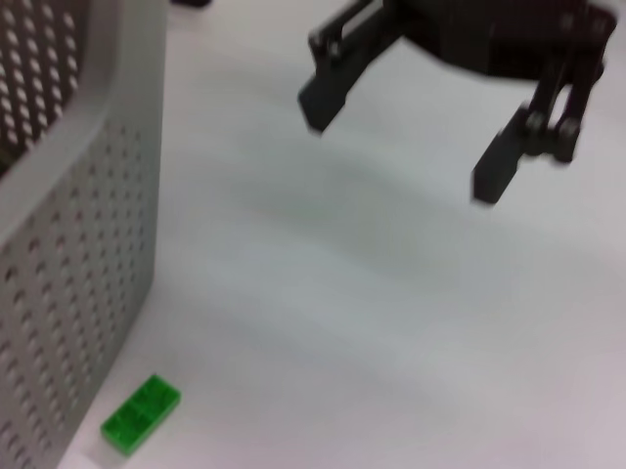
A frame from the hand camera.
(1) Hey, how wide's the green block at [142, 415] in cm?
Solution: 1.8 cm
